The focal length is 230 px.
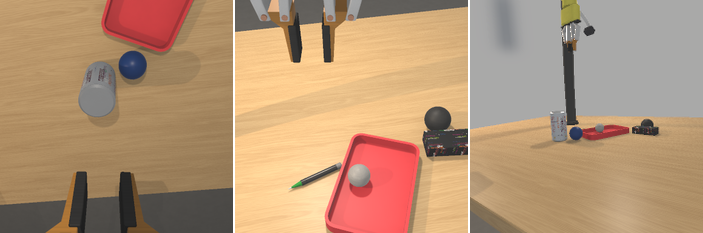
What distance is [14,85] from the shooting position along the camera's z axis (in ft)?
1.685

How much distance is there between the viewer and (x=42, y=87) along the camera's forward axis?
51.6cm

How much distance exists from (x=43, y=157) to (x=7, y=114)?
0.157 meters

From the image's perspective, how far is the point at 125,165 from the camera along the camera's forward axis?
0.649 m

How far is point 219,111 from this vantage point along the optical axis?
55.4cm

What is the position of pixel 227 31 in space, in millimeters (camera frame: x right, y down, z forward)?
(217, -166, 456)

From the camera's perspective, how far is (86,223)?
2.008m

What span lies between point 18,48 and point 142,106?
0.985 feet

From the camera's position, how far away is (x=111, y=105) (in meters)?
0.402

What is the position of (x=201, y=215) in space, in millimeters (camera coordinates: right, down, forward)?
(712, 835, 1950)

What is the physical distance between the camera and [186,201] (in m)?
1.847

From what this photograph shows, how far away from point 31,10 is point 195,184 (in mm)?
623

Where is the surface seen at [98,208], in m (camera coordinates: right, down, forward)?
(-0.148, 0.760, 1.894)

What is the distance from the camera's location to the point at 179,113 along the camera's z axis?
21.89 inches

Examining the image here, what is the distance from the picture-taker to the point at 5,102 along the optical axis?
0.537m

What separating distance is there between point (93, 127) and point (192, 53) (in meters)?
0.285
